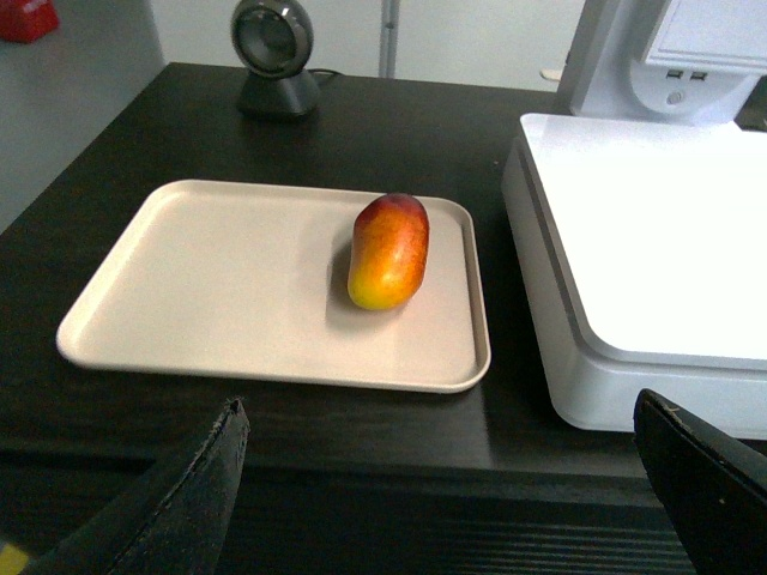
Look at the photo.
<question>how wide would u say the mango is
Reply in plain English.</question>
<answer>The width across the mango works out to 5.8 cm.</answer>
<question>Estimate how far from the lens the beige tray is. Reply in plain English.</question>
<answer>The beige tray is at a depth of 38.7 cm.</answer>
